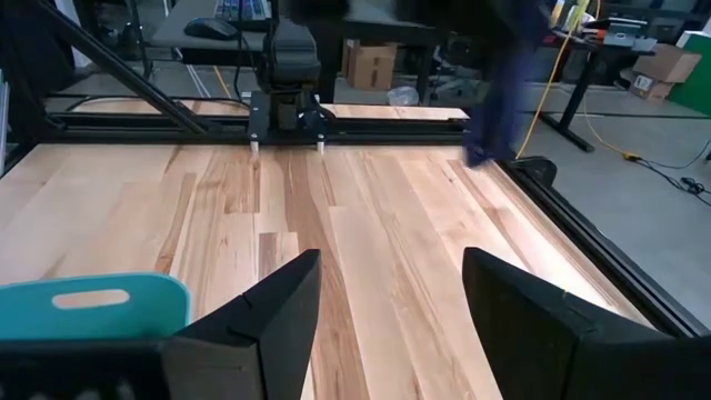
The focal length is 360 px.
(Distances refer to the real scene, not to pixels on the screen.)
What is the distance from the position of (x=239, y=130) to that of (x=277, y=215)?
0.678 ft

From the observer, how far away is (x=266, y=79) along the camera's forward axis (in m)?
0.546

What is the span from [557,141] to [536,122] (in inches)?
13.95

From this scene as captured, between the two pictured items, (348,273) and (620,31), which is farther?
(620,31)

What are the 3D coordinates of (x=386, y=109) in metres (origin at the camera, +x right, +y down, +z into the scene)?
(0.049, -0.188, 0.752)

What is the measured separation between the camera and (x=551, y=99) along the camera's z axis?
11.605 feet

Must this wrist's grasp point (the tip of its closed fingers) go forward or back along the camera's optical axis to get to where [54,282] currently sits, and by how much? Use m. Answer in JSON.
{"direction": "forward", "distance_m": 0.133}

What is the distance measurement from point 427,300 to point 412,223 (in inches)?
4.80

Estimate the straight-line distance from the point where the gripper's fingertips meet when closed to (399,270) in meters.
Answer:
0.299

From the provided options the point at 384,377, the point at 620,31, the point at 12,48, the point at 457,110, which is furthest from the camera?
the point at 620,31

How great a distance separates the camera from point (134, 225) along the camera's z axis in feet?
1.329

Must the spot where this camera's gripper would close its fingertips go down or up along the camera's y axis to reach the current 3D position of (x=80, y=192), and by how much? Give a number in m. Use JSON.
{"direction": "up", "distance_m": 0.027}

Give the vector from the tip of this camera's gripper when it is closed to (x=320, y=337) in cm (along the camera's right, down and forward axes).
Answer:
(-4.9, 10.6, 21.3)

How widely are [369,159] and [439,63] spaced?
299.8 cm

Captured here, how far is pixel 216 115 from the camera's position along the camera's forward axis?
2.009 feet

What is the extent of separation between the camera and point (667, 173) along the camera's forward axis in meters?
2.651

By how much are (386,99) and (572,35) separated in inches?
54.90

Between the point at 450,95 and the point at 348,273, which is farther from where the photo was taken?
the point at 450,95

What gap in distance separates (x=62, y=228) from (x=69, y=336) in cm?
18.1

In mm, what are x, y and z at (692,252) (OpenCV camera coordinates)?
(1779, 289, 1912)

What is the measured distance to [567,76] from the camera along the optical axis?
12.243 ft

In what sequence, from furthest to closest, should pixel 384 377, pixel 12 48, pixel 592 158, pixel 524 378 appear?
pixel 592 158
pixel 12 48
pixel 384 377
pixel 524 378

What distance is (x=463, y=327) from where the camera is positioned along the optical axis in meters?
0.350

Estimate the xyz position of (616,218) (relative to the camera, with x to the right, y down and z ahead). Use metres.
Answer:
(1.485, 0.112, 2.082)

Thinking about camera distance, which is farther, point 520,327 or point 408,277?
point 408,277

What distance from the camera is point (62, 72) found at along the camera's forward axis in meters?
2.504

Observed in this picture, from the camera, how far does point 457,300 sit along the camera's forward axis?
1.233 ft
